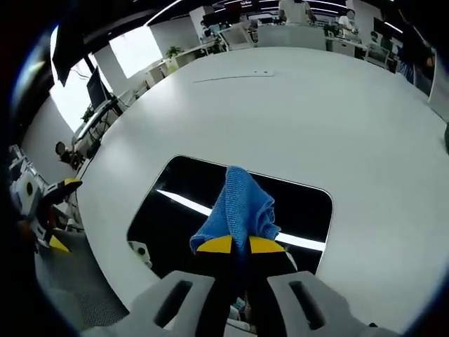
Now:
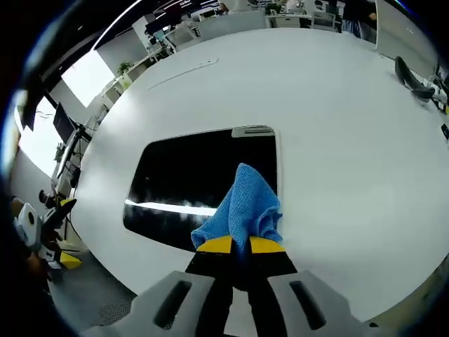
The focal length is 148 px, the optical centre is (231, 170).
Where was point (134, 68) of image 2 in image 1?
[183, 54]
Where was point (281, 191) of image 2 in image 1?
hidden
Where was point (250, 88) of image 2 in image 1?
[311, 125]
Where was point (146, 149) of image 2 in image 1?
[173, 158]
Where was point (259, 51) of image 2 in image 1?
[320, 77]
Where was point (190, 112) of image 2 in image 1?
[235, 131]
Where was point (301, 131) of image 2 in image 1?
[354, 204]
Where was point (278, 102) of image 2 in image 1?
[339, 156]
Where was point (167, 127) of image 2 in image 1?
[204, 140]
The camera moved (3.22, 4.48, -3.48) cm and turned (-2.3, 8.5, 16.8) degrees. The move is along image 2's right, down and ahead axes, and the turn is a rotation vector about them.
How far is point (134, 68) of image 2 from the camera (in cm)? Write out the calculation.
Same point in image 1: (183, 54)
Lens distortion: too large to triangulate
Depth ≈ 251.3 cm
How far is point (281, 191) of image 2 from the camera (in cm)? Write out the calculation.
Same point in image 1: hidden, so can't triangulate
Depth ≈ 14.3 cm
